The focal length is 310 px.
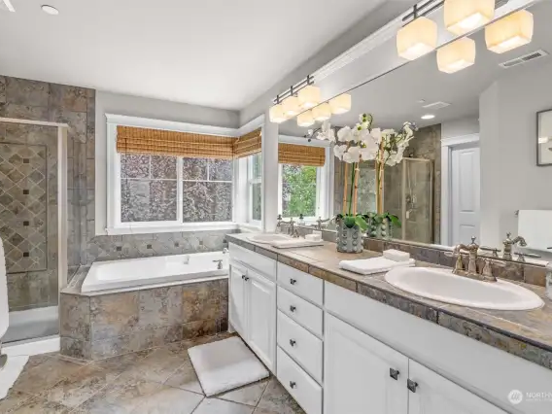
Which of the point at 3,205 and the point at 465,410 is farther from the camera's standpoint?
the point at 3,205

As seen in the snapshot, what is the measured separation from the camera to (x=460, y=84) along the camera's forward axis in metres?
1.51

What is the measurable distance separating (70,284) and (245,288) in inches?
59.2

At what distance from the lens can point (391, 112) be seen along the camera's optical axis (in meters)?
1.86

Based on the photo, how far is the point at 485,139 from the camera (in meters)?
1.42

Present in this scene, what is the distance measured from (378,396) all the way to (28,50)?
3.21m

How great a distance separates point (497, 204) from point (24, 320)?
3819 mm

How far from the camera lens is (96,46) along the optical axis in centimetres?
225

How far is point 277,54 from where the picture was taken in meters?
2.38

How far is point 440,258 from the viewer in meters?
1.56

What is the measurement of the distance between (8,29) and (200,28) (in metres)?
1.31

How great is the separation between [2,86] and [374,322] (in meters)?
3.70

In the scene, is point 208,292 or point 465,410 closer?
point 465,410

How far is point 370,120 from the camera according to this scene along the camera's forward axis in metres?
1.97

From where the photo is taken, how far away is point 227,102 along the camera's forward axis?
353 cm

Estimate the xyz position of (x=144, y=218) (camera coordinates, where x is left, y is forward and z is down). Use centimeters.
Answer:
(152, 349, 13)

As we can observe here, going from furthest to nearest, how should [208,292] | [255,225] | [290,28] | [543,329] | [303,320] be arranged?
[255,225] > [208,292] > [290,28] > [303,320] > [543,329]

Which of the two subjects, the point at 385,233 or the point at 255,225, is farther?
the point at 255,225

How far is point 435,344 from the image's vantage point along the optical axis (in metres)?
0.95

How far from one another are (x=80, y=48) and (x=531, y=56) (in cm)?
277

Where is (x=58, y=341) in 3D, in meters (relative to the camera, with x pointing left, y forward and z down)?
(1.76, 2.44, 1.09)

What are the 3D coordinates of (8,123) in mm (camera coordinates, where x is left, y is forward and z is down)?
(2533, 2839, -786)

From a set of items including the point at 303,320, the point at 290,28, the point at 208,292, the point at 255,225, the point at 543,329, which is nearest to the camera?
the point at 543,329
